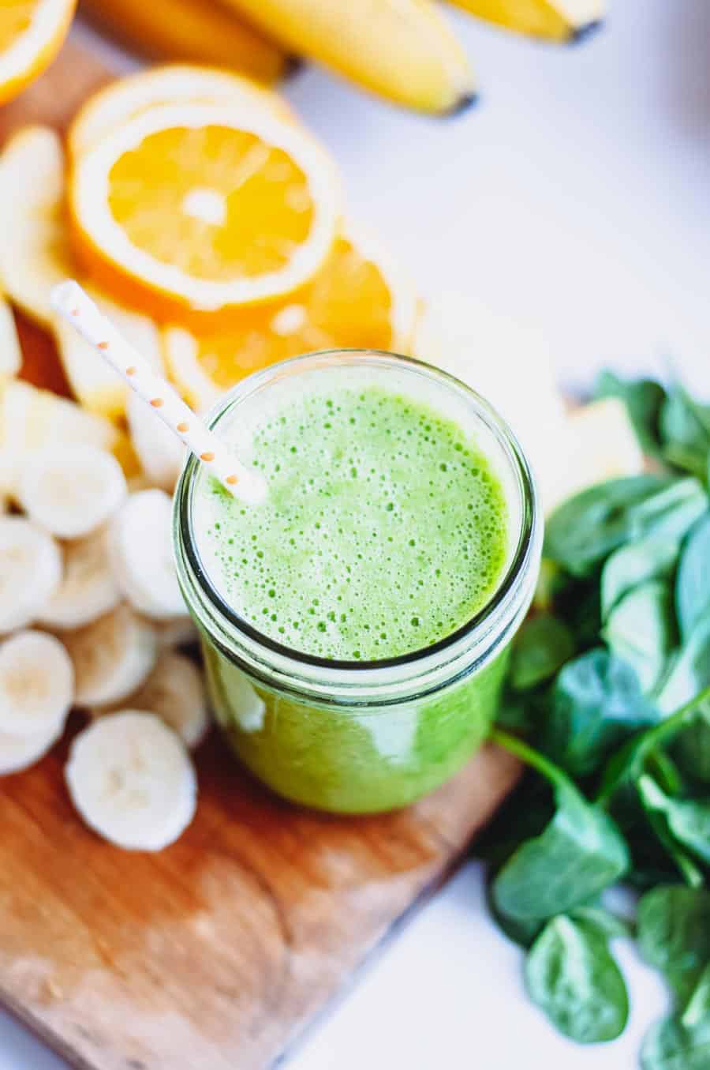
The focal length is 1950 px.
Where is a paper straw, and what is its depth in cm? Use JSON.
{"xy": [155, 391], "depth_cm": 42.5}
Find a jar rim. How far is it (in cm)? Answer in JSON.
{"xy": [412, 656], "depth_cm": 42.2}
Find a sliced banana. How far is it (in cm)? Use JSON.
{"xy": [132, 780], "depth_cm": 51.7}
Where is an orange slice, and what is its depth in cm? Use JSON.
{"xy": [203, 211], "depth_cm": 55.5}
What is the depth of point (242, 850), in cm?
51.9
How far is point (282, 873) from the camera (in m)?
0.517
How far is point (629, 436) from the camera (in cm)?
55.8
